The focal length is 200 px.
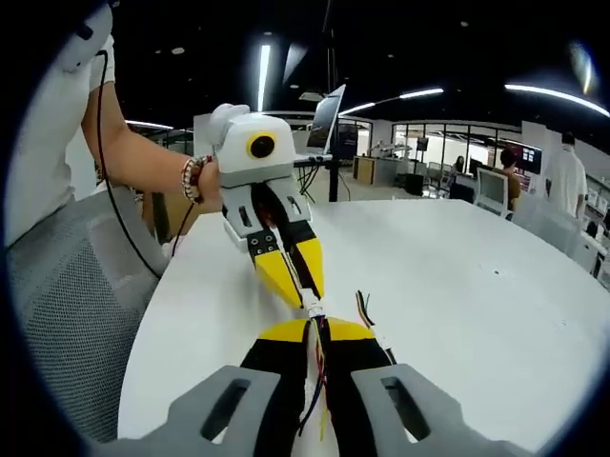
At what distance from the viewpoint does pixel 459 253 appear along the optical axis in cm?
34.8

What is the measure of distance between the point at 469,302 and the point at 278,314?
271mm

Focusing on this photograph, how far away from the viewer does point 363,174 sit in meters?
5.01

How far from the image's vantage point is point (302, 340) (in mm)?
87

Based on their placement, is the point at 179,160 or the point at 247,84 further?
the point at 247,84

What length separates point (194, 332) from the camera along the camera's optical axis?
17.8 cm

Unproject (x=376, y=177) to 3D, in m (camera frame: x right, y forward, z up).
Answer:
(1.641, 4.836, 1.398)

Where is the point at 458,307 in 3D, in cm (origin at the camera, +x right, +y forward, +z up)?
(20.3, 21.1, -10.5)

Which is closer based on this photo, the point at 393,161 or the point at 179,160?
the point at 179,160

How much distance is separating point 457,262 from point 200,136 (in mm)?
6629

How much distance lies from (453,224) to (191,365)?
2.268 feet

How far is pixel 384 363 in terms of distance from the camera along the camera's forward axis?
6.1 centimetres

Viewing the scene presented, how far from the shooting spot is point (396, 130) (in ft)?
17.67

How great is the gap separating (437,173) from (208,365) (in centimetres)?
573.1

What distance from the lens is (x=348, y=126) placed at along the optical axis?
5282 millimetres

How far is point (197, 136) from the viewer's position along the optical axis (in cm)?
492.5

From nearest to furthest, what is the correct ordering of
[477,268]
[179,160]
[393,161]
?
[179,160] → [477,268] → [393,161]

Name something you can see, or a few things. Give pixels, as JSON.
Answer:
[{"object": "chair", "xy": [66, 314]}]
